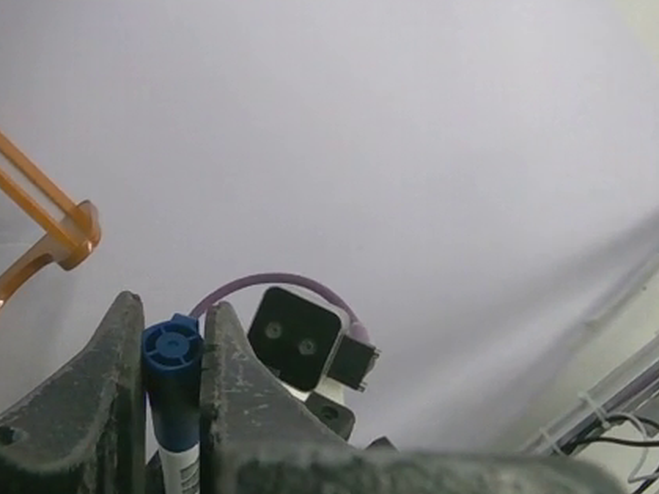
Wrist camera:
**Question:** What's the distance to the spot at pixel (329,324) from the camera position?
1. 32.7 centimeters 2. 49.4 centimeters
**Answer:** 1

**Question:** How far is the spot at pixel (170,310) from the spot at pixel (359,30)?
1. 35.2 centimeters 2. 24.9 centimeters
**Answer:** 1

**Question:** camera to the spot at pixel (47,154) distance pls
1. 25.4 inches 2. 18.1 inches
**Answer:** 1

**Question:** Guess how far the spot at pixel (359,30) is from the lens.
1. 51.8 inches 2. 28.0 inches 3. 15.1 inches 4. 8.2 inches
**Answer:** 2

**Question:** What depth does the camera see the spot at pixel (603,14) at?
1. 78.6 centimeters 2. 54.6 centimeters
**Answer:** 1

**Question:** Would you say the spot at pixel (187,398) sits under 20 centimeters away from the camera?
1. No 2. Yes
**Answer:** 2

